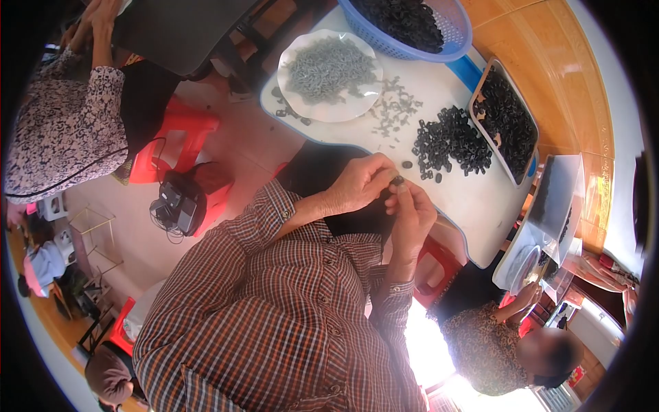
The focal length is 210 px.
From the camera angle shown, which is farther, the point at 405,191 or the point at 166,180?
the point at 166,180

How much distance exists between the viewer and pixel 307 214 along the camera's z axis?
1.107 feet

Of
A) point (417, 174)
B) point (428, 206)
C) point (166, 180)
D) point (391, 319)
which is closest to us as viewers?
point (428, 206)

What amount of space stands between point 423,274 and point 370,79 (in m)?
1.326

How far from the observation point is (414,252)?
0.326 metres

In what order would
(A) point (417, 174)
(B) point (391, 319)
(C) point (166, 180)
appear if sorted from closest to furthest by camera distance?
(B) point (391, 319) → (A) point (417, 174) → (C) point (166, 180)

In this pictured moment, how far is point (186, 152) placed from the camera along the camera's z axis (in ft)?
2.520

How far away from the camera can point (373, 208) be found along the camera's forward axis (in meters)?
0.464

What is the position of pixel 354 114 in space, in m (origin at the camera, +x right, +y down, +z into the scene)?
(0.049, -0.160, 0.351)

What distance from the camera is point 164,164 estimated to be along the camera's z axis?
0.792 m

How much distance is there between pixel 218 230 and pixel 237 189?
757 millimetres

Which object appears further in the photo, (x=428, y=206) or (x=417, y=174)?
(x=417, y=174)

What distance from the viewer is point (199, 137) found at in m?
0.809

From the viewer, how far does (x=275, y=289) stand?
0.854 feet

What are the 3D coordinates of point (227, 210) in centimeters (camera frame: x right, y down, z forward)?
(-52.7, 3.0, 103.0)

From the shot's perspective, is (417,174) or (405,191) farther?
(417,174)

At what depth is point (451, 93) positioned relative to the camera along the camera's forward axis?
380mm

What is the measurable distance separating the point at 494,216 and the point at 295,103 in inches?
24.26

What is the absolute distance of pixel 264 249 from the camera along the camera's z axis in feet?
1.202

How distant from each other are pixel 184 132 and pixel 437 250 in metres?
1.505

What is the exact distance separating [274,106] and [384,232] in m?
0.351

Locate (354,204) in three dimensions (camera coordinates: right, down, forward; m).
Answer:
(0.042, -0.001, 0.325)

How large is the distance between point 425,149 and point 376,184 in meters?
0.175
